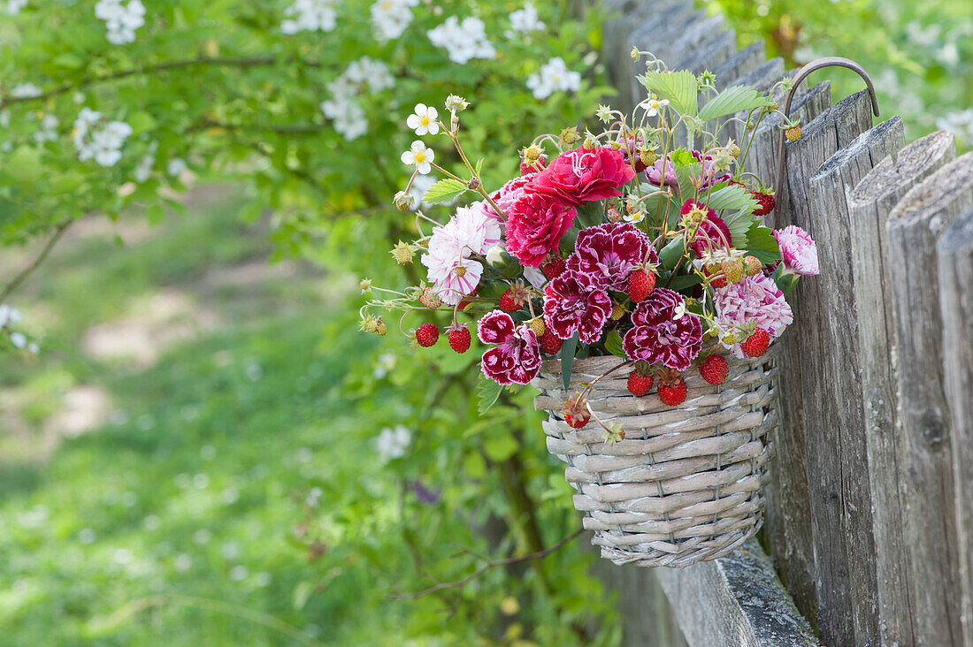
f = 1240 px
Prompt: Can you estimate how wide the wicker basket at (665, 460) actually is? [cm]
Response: 13.8 cm

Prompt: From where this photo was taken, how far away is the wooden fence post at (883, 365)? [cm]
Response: 71.1 cm

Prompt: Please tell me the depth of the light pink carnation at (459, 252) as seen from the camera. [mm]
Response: 764 mm

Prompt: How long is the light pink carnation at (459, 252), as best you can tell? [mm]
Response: 62 mm

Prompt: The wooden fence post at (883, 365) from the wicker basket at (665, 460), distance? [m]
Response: 0.147 m

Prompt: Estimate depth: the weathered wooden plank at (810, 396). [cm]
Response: 82.5 cm

